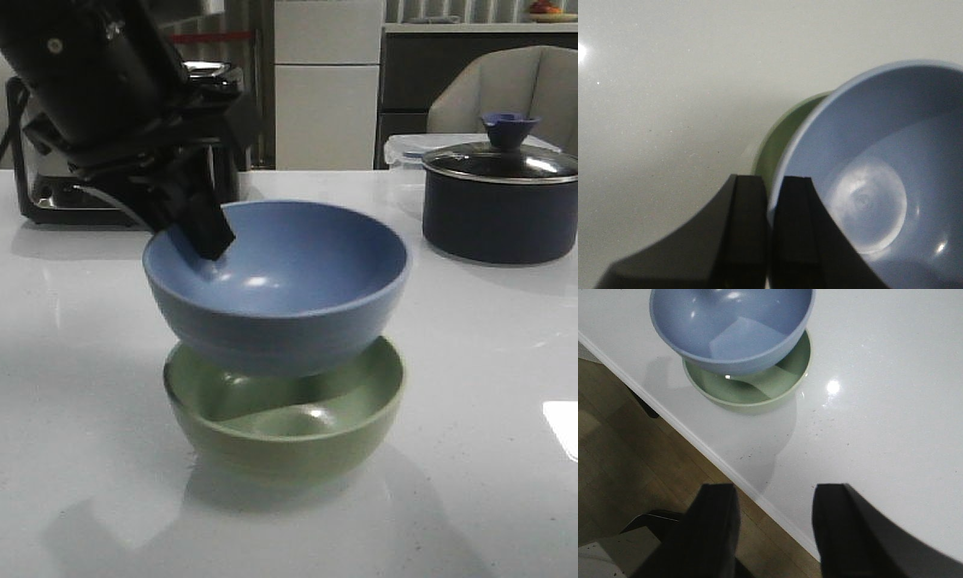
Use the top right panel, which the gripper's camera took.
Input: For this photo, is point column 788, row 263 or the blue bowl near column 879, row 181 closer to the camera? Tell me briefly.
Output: Point column 788, row 263 is closer to the camera.
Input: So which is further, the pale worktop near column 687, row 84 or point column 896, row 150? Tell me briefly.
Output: My answer is the pale worktop near column 687, row 84.
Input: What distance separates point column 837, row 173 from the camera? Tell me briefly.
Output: Depth: 16.0 centimetres.
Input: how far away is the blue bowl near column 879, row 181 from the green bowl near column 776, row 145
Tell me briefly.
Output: About 8.8 centimetres, straight-line.
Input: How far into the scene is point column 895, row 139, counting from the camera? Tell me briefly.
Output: Around 15.8 centimetres.
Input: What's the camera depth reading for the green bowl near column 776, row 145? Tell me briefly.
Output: 23.0 centimetres, roughly.
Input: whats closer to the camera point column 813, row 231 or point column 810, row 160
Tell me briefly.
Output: Looks like point column 813, row 231.
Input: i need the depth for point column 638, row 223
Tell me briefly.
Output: Estimated at 21.3 centimetres.
